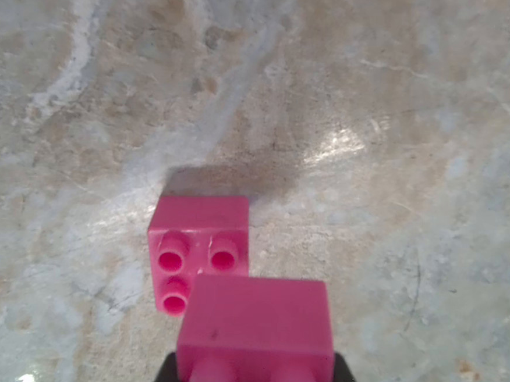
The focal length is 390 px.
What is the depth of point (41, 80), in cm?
12.3
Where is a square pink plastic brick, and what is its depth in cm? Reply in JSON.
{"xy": [257, 331], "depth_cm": 8.0}
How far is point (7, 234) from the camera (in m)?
0.143
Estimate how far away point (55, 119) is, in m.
0.128
